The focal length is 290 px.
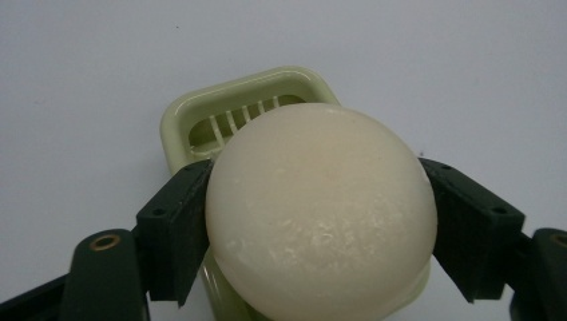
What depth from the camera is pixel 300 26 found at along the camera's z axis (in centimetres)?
21.4

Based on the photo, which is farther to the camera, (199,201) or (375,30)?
(375,30)

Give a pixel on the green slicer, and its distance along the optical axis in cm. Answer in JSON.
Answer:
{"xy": [248, 111], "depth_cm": 15.3}

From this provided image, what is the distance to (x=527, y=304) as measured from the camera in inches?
2.48

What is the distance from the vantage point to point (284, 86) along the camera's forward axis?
0.15 metres

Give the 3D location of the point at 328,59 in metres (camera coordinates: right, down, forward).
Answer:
(0.031, -0.070, 0.200)

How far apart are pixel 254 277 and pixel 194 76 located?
0.15 m

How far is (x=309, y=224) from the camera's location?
0.224ft

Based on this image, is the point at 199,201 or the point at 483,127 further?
the point at 483,127

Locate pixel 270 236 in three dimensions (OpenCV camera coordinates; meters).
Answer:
(-0.003, 0.018, 0.068)

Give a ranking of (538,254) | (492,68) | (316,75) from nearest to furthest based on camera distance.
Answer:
1. (538,254)
2. (316,75)
3. (492,68)

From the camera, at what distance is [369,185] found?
0.07 metres

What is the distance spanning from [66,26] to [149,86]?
0.09m

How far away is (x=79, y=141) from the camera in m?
0.16

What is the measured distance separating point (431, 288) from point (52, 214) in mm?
187

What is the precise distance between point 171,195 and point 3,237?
0.12 meters

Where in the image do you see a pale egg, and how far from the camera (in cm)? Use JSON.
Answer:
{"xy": [321, 214], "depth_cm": 6.9}

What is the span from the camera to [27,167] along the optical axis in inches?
5.99

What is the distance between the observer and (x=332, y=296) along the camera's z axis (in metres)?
0.06
